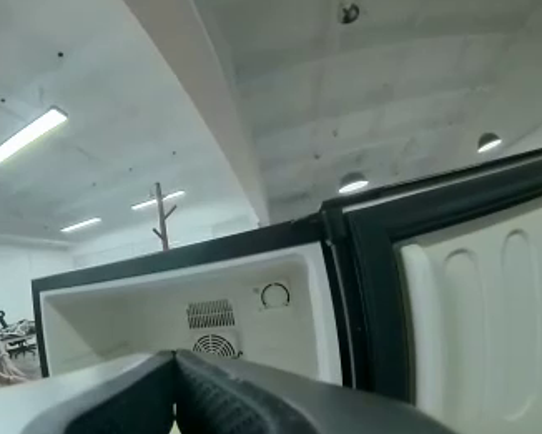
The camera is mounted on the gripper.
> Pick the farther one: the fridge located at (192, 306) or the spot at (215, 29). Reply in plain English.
Farther: the spot at (215, 29)
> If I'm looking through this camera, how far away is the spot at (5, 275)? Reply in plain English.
The depth is 3.16 m.
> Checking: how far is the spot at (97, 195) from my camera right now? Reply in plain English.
Roughly 4.49 m.
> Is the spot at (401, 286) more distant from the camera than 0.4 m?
No.
